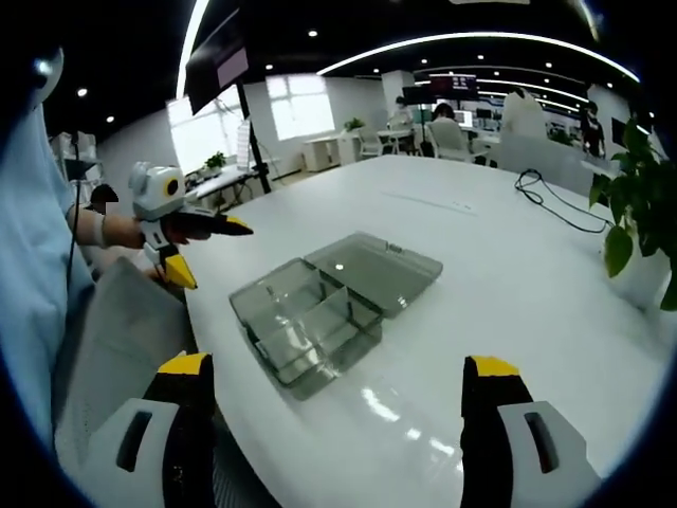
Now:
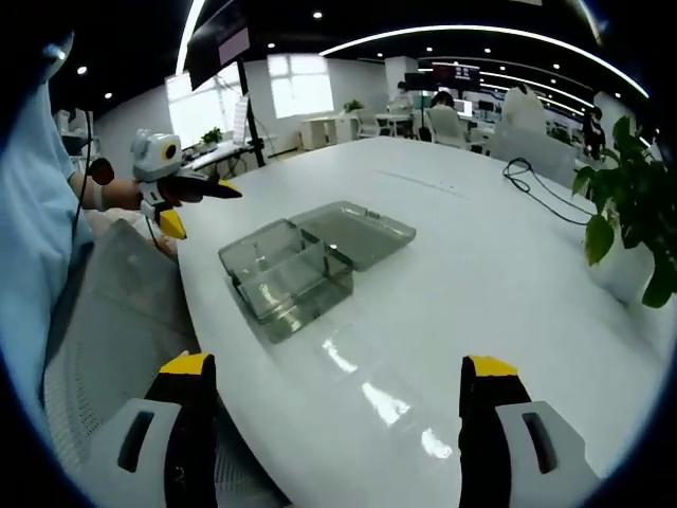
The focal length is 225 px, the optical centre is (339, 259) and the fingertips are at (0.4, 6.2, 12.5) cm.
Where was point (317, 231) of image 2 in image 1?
[337, 271]
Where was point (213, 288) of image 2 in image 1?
[226, 335]
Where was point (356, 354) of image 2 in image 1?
[391, 407]
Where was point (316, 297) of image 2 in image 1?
[344, 352]
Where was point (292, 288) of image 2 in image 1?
[314, 336]
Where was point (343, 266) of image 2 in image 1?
[371, 314]
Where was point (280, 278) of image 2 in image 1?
[301, 329]
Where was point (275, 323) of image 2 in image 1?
[299, 378]
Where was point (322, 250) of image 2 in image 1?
[345, 295]
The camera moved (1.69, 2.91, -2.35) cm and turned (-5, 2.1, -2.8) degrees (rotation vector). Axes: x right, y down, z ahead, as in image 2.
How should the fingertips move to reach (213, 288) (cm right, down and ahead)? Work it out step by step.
Match in image 1: (226, 335)
Lens distortion: too large to triangulate
Depth ≈ 29.4 cm
Right of the camera ≈ -18.8 cm
Down from the camera ≈ 4.3 cm
Offset = (right, down, depth) - fingertips = (-18.8, 4.3, 29.4) - (0.4, 6.2, 12.5) = (-19.2, -1.9, 16.9) cm
If I closed now, would that point be between the fingertips? no
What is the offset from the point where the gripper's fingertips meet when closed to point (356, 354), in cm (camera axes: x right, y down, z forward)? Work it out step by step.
Match in image 1: (391, 407)
Lens distortion: too large to triangulate
Depth ≈ 20.0 cm
Right of the camera ≈ 1.6 cm
Down from the camera ≈ 9.1 cm
Offset = (right, down, depth) - fingertips = (1.6, 9.1, 20.0) - (0.4, 6.2, 12.5) = (1.2, 2.9, 7.5) cm
If I closed now, would that point be between the fingertips? no
